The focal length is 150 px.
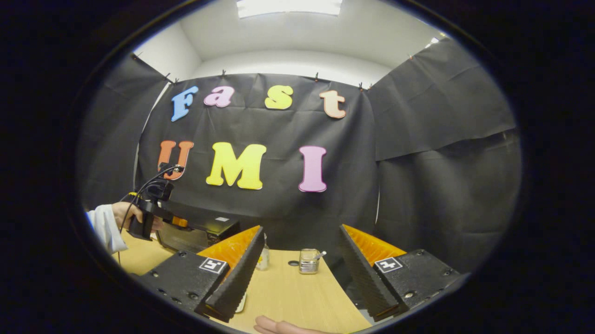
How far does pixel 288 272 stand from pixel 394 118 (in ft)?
3.644

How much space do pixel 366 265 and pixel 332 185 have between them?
824mm

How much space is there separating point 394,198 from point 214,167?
109.0 cm

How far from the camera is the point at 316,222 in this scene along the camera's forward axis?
0.824 metres

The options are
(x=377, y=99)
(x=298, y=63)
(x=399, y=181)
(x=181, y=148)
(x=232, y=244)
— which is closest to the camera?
(x=232, y=244)

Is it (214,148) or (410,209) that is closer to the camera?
(410,209)

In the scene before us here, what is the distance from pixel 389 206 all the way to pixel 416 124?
0.561 metres

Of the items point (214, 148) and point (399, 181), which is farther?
point (214, 148)

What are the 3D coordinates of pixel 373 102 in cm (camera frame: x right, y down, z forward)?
(62.1, -62.8, 99.0)

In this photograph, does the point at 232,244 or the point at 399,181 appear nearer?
the point at 232,244

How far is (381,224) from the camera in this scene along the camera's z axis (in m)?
0.748

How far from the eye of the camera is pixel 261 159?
0.874 meters

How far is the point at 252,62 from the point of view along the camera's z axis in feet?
4.231

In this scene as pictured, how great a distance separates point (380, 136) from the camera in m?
0.903

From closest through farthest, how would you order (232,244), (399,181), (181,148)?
(232,244) < (399,181) < (181,148)

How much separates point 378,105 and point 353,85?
15.84 inches

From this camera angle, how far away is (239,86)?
3.076 ft

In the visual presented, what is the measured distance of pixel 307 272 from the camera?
444mm

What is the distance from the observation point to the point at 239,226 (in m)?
0.608

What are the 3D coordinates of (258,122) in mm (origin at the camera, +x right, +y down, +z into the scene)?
(-263, -360, 919)

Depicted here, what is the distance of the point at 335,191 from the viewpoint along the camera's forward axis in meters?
0.871

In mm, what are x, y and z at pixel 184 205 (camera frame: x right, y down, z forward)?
(-719, 253, 706)

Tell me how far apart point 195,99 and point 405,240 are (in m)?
1.791
